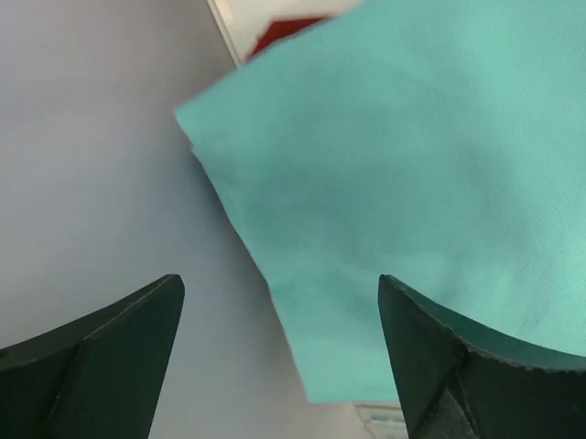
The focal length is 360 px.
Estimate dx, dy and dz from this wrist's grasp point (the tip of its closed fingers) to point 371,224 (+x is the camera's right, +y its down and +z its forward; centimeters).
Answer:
(4.7, -2.3, 4.2)

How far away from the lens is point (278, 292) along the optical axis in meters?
0.224

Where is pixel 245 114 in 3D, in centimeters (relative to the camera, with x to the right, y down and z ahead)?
(-2.7, -5.5, 18.4)

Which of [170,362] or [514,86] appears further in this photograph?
[170,362]

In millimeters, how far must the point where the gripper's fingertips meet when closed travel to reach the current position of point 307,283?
72

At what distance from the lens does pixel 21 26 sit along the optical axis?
0.136 m

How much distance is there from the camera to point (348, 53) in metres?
0.160

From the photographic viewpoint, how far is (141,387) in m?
0.107

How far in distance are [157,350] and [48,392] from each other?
0.053 metres

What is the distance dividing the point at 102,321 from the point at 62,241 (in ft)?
0.215

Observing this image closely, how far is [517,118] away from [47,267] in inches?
7.79

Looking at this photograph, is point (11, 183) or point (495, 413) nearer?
point (495, 413)

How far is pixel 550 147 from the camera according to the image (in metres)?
0.150

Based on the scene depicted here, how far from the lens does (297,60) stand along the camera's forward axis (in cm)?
16.8

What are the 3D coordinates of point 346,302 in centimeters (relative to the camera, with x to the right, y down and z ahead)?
(2.9, 4.8, 21.5)

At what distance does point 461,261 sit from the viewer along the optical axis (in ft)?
0.595

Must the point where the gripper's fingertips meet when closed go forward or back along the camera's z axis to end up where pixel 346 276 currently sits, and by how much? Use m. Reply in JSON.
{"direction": "forward", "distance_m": 0.060}

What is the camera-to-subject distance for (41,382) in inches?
2.56

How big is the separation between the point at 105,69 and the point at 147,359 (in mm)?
134

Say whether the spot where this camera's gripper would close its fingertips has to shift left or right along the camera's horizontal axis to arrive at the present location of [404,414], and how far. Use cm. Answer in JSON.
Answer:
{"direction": "right", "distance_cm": 4.2}

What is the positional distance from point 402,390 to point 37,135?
6.38 inches

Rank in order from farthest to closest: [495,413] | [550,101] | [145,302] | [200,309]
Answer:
[200,309], [550,101], [145,302], [495,413]

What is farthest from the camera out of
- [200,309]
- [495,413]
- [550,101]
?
[200,309]

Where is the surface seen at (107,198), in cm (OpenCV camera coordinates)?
(-8.6, -1.0, 15.8)

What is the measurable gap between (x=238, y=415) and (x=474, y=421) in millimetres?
180

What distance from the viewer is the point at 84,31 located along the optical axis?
15.9 centimetres
